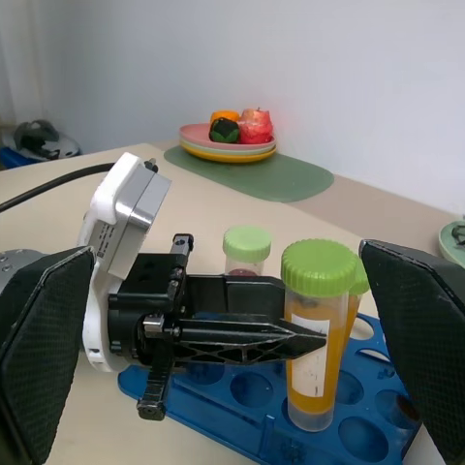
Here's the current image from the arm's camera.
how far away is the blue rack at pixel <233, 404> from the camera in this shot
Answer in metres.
0.235 m.
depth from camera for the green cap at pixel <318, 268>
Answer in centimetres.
17.5 cm.
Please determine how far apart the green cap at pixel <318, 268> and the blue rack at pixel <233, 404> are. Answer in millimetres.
112 mm.
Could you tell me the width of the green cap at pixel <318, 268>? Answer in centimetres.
3.4 cm.
